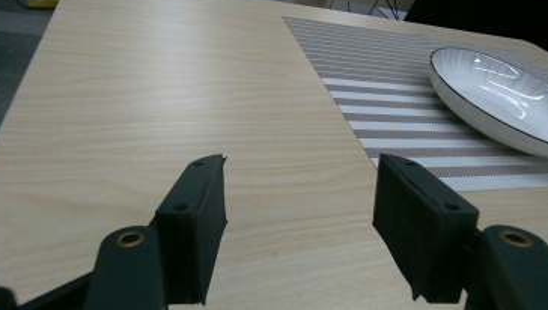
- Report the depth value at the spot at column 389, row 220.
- 9.2 centimeters
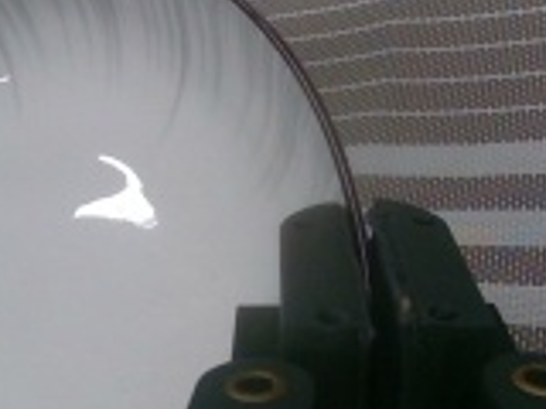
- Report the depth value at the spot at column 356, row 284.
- 8.7 centimeters
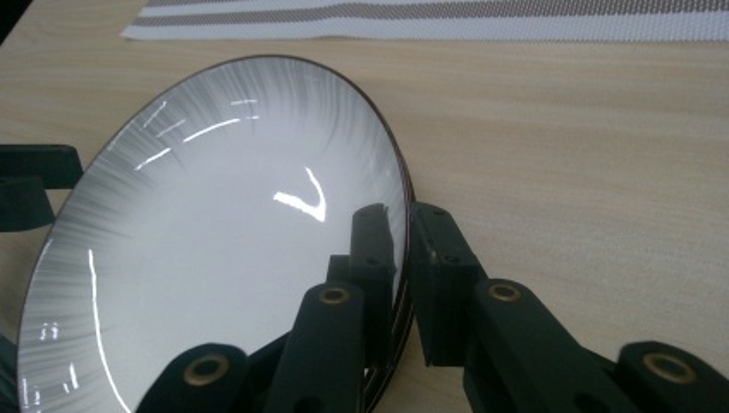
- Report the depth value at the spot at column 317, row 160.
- 16.9 centimeters
